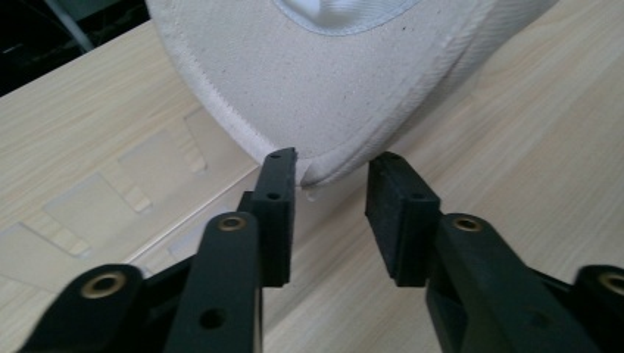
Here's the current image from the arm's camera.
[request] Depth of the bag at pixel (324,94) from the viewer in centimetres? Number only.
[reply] 15.2
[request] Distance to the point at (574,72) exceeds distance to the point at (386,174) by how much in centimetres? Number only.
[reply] 14.2
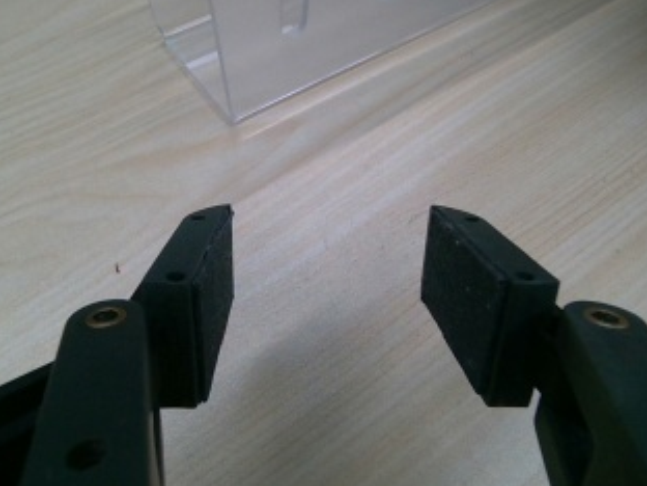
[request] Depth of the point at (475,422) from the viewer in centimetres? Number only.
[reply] 12.1
